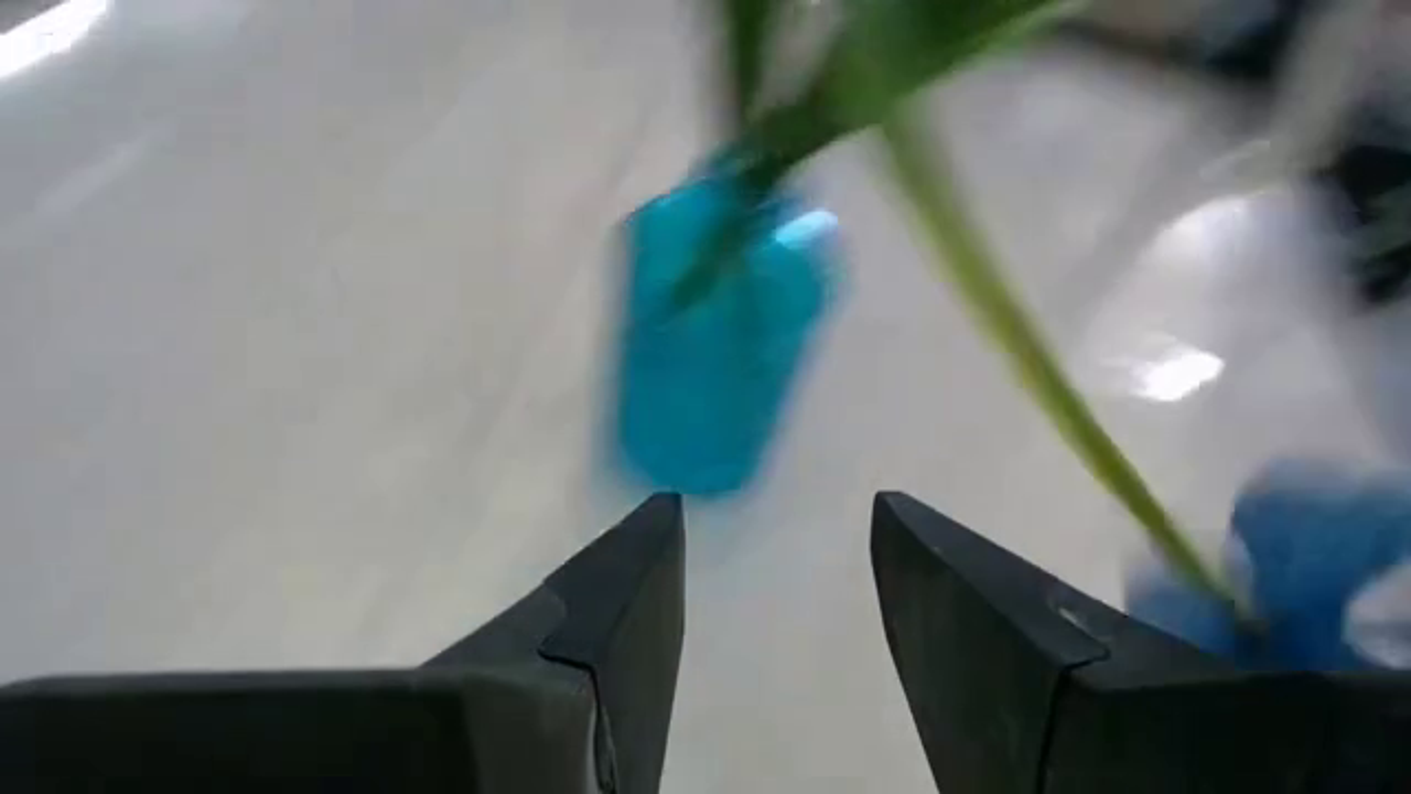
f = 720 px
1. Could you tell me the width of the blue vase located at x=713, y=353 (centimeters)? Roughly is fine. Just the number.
5
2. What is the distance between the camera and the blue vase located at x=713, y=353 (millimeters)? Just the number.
204
